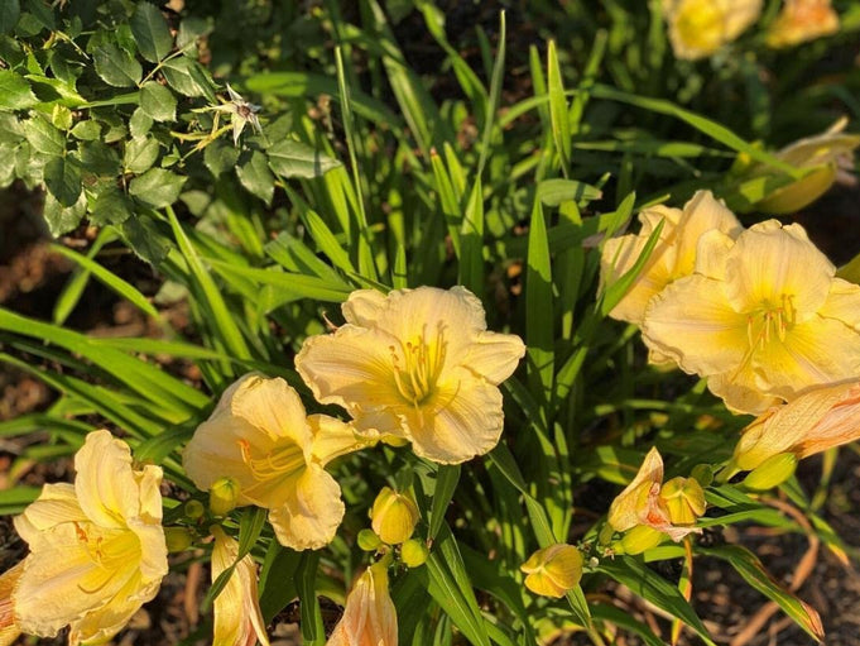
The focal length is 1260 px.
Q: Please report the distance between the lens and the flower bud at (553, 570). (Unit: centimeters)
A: Looks like 47.0 centimeters.
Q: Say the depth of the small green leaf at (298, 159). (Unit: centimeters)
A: Its depth is about 52.5 centimeters.
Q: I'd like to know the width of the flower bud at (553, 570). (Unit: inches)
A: Somewhere near 0.8 inches.
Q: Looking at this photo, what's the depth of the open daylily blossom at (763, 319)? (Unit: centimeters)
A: That's 50.9 centimeters.
